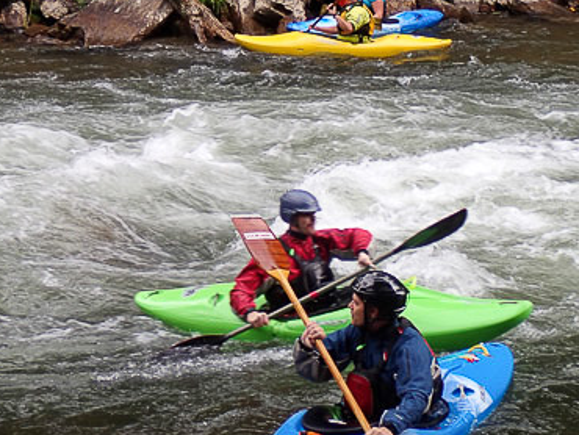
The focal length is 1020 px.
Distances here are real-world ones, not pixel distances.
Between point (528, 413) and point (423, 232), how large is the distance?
0.98 metres

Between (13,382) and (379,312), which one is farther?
(13,382)

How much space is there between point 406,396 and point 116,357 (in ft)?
5.93

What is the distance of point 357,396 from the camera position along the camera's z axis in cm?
392

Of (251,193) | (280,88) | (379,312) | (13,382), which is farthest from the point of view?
(280,88)

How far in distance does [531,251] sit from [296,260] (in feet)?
6.27

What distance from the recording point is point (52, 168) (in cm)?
756

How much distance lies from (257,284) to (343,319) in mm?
465

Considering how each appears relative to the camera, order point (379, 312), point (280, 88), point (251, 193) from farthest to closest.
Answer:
point (280, 88), point (251, 193), point (379, 312)

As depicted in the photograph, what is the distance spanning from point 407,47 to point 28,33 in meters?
4.42

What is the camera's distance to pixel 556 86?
9.75 meters

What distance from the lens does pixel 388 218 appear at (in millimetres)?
6969

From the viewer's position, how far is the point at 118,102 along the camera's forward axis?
9.38 m

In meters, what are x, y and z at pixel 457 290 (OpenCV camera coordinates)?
(0.97, 0.42, 5.84)

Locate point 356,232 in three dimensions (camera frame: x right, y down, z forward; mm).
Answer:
(339, 76, 5193)

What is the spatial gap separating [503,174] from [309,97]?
258cm

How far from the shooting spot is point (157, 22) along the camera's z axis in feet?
38.9

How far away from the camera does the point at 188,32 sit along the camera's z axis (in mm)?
12089

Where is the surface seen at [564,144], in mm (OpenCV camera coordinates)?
(2192, -581, 8065)

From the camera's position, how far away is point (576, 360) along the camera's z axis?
486 centimetres

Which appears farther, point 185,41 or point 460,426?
point 185,41

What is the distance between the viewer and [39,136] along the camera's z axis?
8142 millimetres

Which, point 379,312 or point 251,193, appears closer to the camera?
point 379,312
